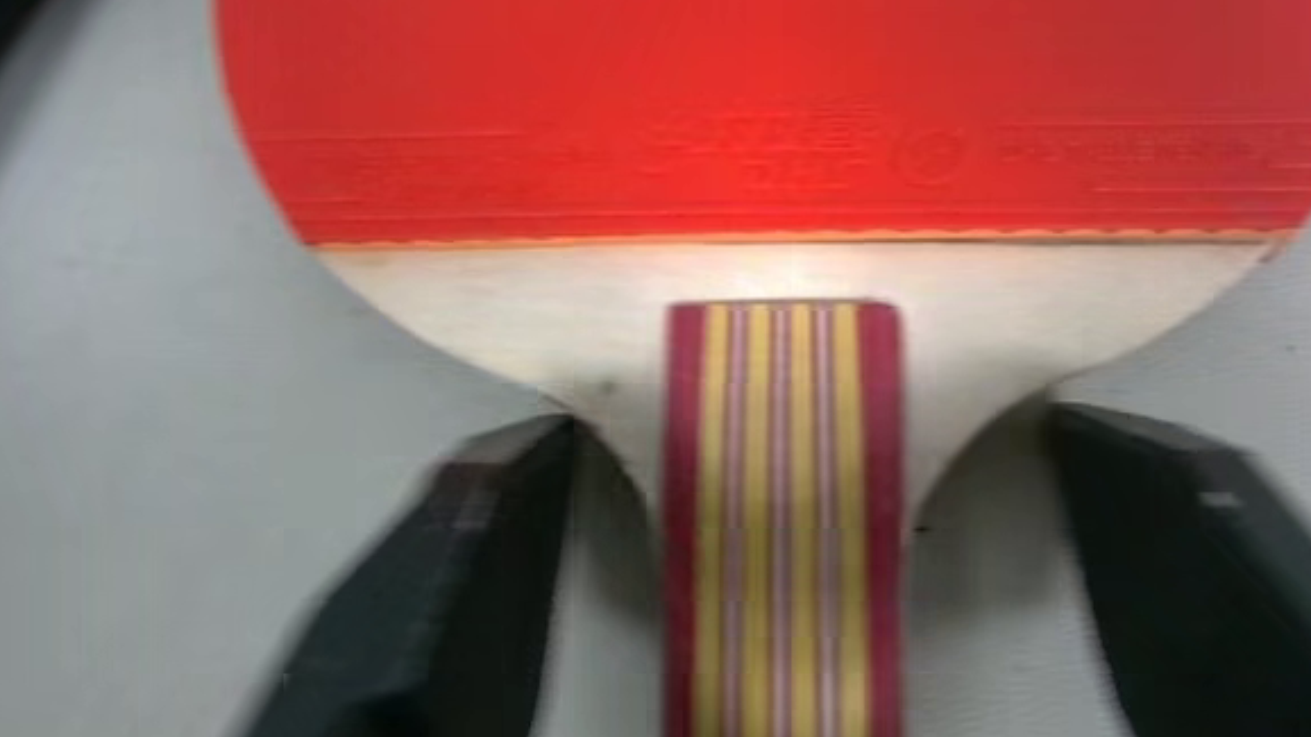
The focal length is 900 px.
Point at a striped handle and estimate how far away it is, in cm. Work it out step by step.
Position in the image: (781, 470)
Edges: (667, 588), (899, 588)
Size in pixels = 899 - 667 = 232 px
Actual size: about 2.3 cm
Distance from the camera = focal length * actual size / size in pixels = 900 * 2.3 / 232 = 8.9 cm
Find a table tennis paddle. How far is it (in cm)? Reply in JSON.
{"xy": [788, 80], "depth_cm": 10.3}
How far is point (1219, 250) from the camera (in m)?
0.10
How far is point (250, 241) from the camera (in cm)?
11.6
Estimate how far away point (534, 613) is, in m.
0.08
